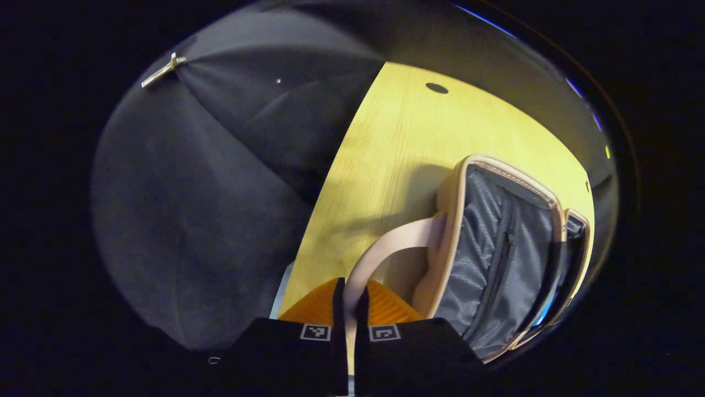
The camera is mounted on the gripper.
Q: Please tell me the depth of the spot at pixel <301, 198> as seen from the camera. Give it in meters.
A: 0.456
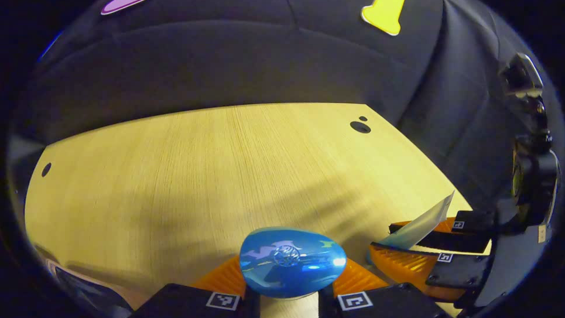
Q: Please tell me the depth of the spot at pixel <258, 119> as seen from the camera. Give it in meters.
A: 0.398
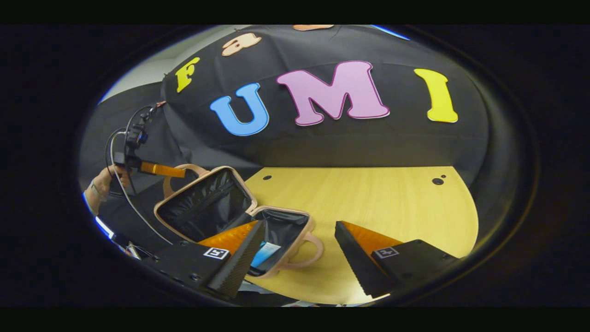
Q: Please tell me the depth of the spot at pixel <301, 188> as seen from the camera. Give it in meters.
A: 0.646
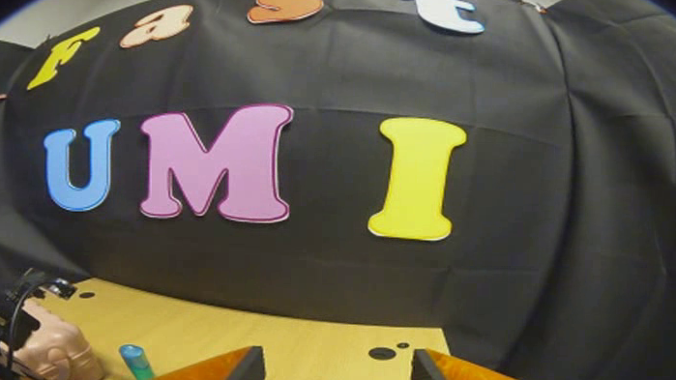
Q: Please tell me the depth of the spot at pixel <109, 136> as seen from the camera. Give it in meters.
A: 0.592
